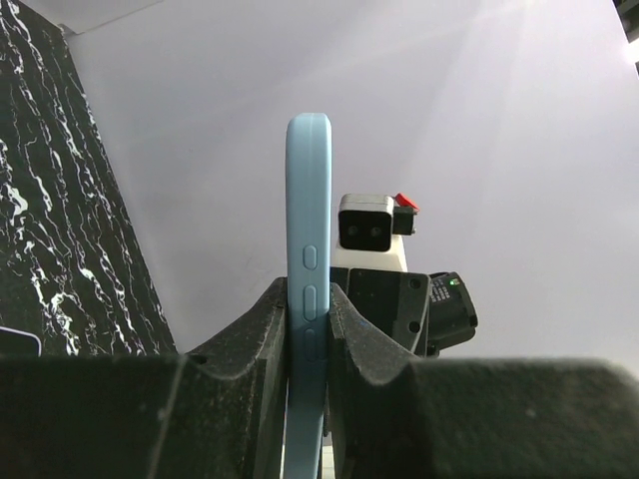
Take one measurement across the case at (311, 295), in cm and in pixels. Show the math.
Real size ≈ 1.2 cm
Edges: (288, 295), (330, 296)
Apparent size = sqrt((330 - 288)^2 + (296 - 295)^2) = 42 px
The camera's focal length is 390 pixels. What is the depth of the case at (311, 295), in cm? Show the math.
Distance = focal length * real size / apparent size = 390 * 1.2 / 42 = 11.1 cm
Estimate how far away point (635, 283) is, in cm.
72.3
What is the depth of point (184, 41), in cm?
77.2
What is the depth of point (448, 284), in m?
0.364
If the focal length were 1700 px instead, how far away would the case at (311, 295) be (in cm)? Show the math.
Distance = focal length * real size / apparent size = 1700 * 1.2 / 42 = 48.6 cm
